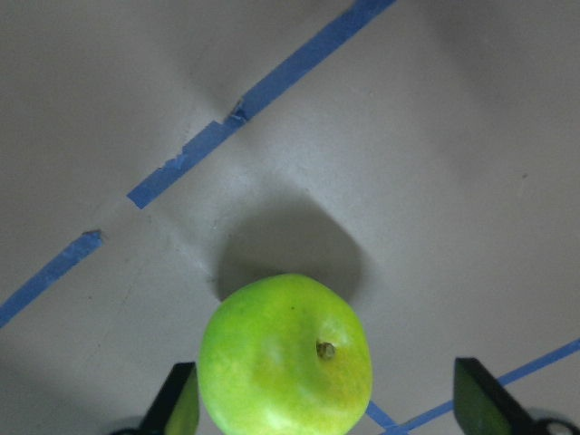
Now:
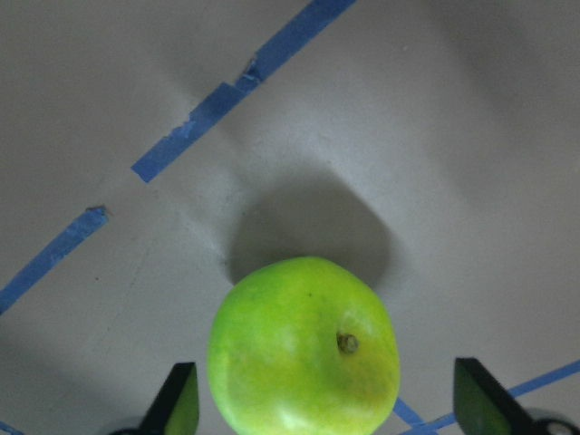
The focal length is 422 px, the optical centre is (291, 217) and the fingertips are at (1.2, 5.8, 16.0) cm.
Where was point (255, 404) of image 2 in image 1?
[244, 407]
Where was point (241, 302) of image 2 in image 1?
[231, 316]
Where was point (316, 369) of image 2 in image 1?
[299, 373]
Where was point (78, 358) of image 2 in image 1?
[68, 374]
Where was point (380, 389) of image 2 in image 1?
[355, 390]
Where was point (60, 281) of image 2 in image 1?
[54, 301]
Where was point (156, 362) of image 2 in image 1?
[144, 376]
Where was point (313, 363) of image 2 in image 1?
[295, 369]
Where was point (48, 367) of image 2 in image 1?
[38, 384]
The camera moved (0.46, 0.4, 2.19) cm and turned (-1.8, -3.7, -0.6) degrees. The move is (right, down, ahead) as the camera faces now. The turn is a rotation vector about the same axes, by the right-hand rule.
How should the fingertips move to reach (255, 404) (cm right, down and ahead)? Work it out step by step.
Match in image 1: (244, 407)
Lens distortion: small
With the camera's turn undone = (244, 407) rotated by (1.8, 3.7, 0.6) degrees = (270, 390)
Parallax in x = 270 − 255 = 15 px
Pixels from centre = 270 − 291 = -21 px
Depth = (focal length × move right − pixels from centre × move ahead) / parallax = (422 × 0.46 − (-21) × 2.19) / 15 = (194.12 − (-45.99)) / 15 = 240.11 / 15 = 16.0 cm
Right of the camera = (x − centre x) × depth / focal length = (255 − 291) × 16.0 / 422 = -1.4 cm
Down from the camera = (y − centre y) × depth / focal length = (404 − 217) × 16.0 / 422 = 7.1 cm
Offset = (right, down, depth) − fingertips = (-1.4, 7.1, 16.0) − (1.2, 5.8, 16.0) = (-2.6, 1.3, 0.0) cm
Between the fingers? maybe
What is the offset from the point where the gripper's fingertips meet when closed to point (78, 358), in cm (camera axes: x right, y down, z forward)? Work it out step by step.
Match in image 1: (68, 374)
Lens distortion: small
With the camera's turn undone = (68, 374) rotated by (1.8, 3.7, 0.6) degrees = (102, 352)
Parallax in x = 102 − 78 = 24 px
Pixels from centre = 102 − 291 = -189 px
Depth = (focal length × move right − pixels from centre × move ahead) / parallax = (422 × 0.46 − (-189) × 2.19) / 24 = (194.12 − (-413.91)) / 24 = 608.03 / 24 = 25.3 cm
Right of the camera = (x − centre x) × depth / focal length = (78 − 291) × 25.3 / 422 = -12.8 cm
Down from the camera = (y − centre y) × depth / focal length = (358 − 217) × 25.3 / 422 = 8.5 cm
Offset = (right, down, depth) − fingertips = (-12.8, 8.5, 25.3) − (1.2, 5.8, 16.0) = (-14.0, 2.7, 9.3) cm
Between the fingers? no
